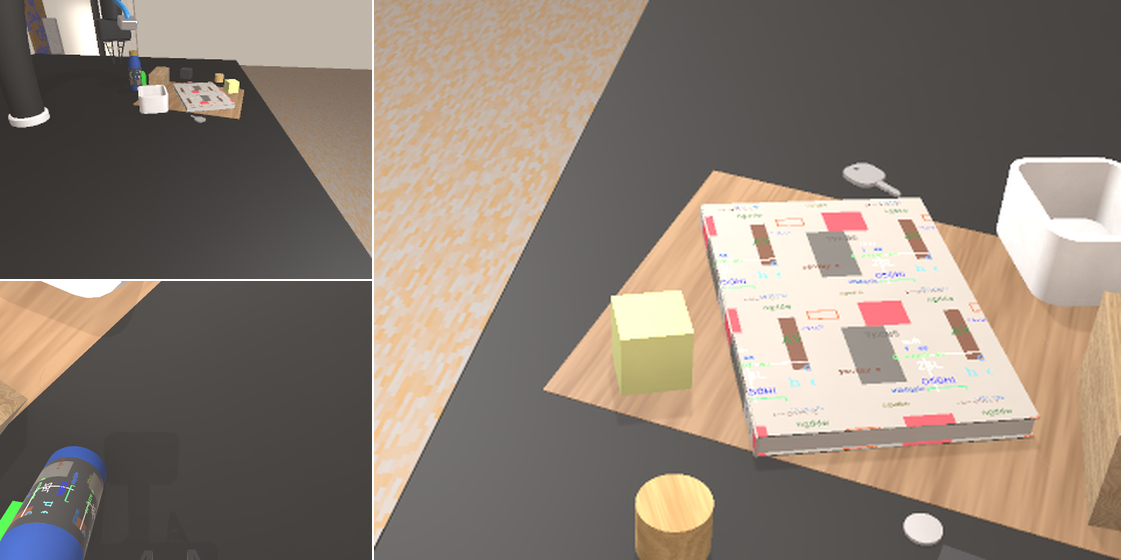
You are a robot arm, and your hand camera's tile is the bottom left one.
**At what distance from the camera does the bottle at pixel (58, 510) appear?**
The depth of the bottle at pixel (58, 510) is 17.9 centimetres.

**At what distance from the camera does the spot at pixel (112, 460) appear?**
The depth of the spot at pixel (112, 460) is 24.6 centimetres.

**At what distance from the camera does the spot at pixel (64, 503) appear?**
The depth of the spot at pixel (64, 503) is 18.5 centimetres.

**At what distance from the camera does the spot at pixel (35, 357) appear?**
The depth of the spot at pixel (35, 357) is 21.2 centimetres.

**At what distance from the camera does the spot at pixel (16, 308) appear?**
The depth of the spot at pixel (16, 308) is 20.0 centimetres.

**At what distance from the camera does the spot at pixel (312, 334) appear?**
The depth of the spot at pixel (312, 334) is 21.7 centimetres.

